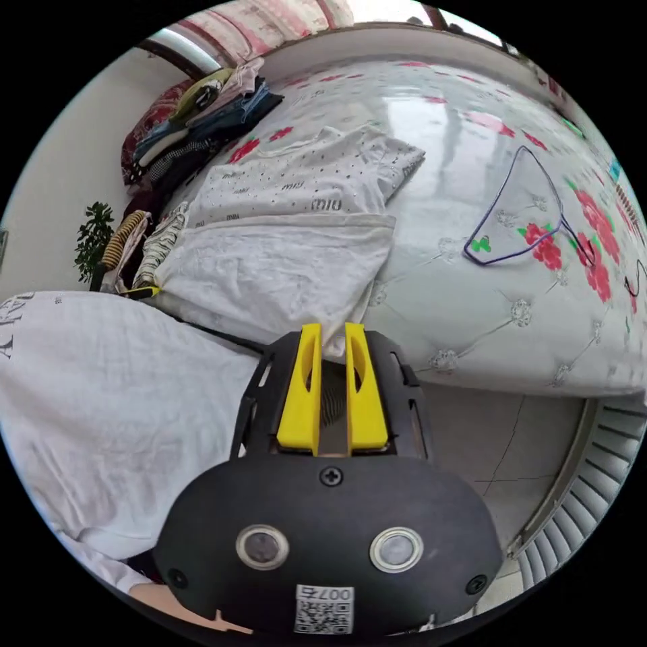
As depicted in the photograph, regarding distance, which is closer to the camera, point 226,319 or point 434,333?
point 434,333

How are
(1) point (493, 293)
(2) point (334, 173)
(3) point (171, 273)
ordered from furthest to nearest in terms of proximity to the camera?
1. (3) point (171, 273)
2. (2) point (334, 173)
3. (1) point (493, 293)

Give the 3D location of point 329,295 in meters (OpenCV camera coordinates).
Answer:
(0.007, -0.054, 0.278)

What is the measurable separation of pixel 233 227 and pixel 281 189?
0.159 m

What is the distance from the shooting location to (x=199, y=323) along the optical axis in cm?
43.1

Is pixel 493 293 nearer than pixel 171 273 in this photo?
Yes

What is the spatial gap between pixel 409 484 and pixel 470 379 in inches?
10.33

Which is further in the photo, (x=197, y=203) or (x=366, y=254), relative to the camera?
(x=197, y=203)

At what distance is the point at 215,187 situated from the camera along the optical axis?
0.495 meters

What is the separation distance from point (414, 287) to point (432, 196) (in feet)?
0.613

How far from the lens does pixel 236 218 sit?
43.0 centimetres

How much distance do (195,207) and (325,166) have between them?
21.29 inches

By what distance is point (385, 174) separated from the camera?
28.8 centimetres

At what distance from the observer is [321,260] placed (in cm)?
30.5

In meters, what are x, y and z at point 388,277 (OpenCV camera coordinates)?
(0.094, -0.079, 0.261)

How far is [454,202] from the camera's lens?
23.7 centimetres

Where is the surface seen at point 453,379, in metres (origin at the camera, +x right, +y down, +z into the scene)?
(0.188, 0.070, 0.234)

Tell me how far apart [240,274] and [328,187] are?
25.2 cm

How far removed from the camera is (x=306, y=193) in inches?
13.26

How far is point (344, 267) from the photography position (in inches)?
11.28

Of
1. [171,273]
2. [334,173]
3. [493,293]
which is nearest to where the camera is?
[493,293]

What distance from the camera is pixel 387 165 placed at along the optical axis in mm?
289

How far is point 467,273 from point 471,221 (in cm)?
10.6
